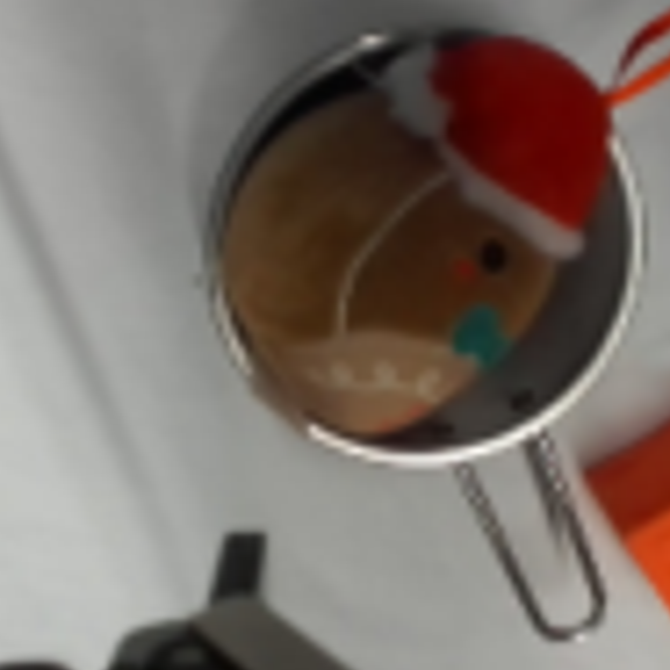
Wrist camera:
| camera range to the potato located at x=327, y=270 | 240mm |
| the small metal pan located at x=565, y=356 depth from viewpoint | 286mm |
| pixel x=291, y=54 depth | 301mm |
